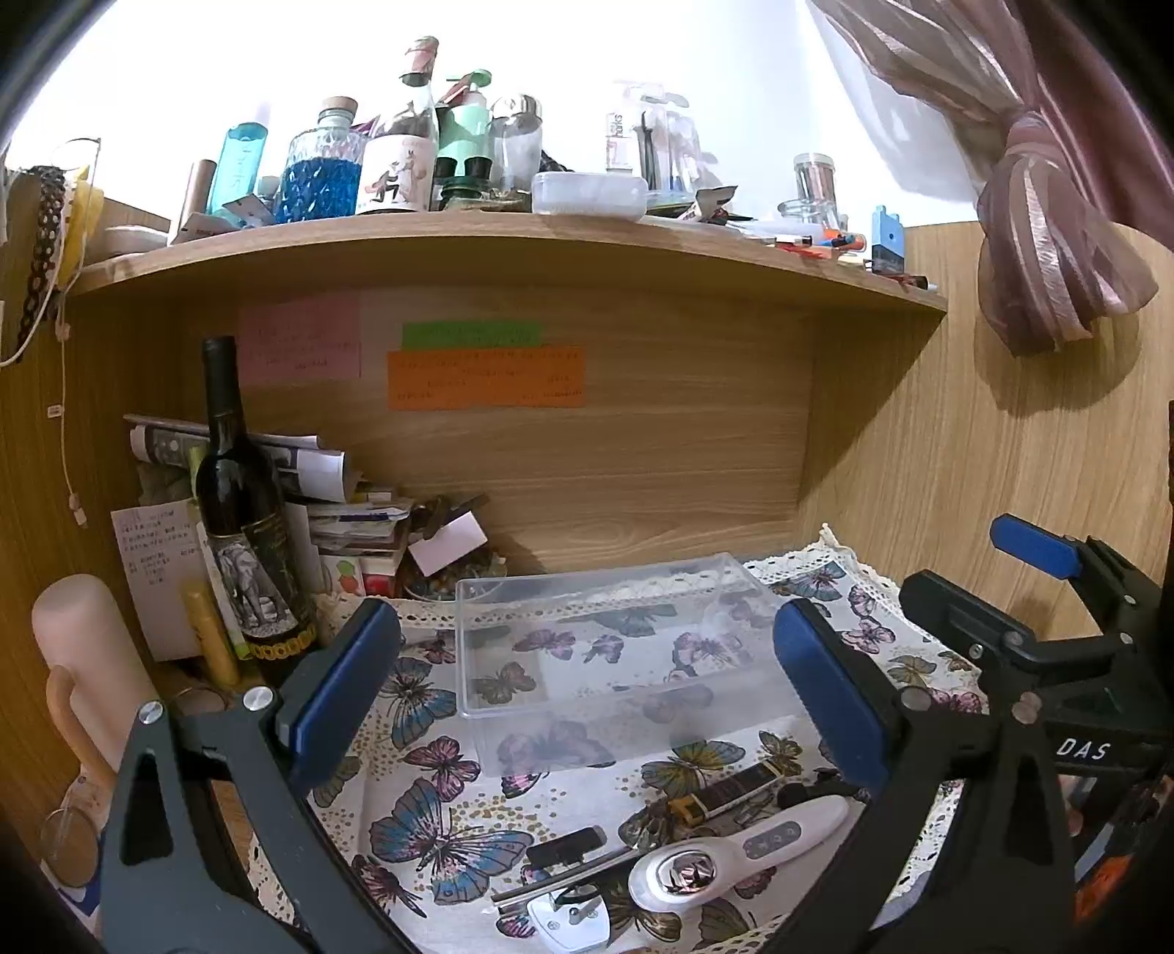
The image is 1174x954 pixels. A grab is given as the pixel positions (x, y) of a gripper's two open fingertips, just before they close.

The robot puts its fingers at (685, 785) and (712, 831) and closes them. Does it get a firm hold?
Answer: Yes

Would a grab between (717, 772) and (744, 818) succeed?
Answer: Yes

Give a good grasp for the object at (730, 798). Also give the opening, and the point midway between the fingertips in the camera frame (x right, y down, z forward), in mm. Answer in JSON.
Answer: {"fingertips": [[713, 773], [746, 818]], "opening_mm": 44, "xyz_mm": [93, 209, 229]}

